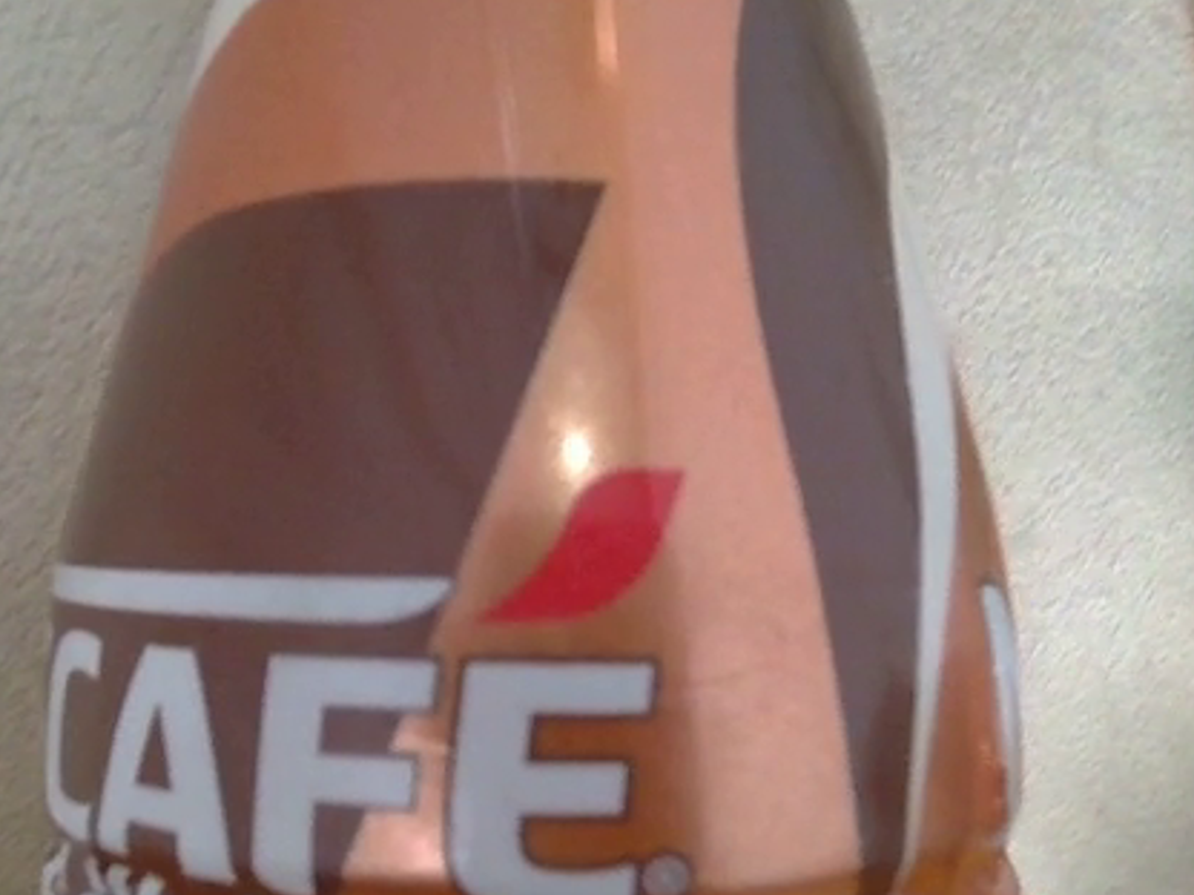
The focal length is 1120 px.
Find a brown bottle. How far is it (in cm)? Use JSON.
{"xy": [535, 675], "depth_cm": 5.4}
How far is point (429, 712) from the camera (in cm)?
5.4
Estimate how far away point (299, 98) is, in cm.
6.2
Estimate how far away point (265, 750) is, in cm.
5.5
